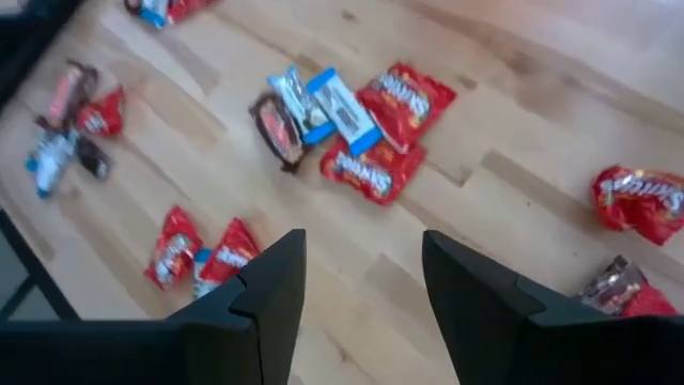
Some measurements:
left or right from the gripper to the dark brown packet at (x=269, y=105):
left
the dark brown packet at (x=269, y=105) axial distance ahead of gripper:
10.6 inches
